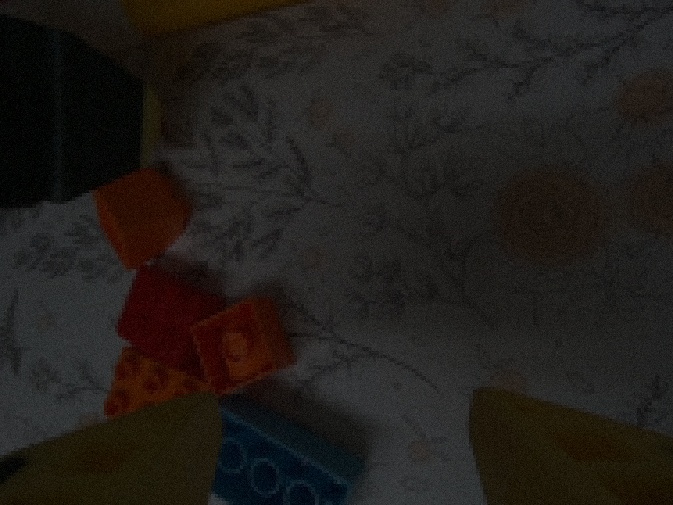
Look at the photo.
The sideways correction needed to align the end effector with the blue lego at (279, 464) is 2.3 centimeters to the left.
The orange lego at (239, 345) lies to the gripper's left.
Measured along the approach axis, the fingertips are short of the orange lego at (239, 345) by 6.9 centimeters.
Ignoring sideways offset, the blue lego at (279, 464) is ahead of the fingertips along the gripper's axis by 3.5 centimeters.
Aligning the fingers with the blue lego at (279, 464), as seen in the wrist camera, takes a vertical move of 6.4 centimeters down.
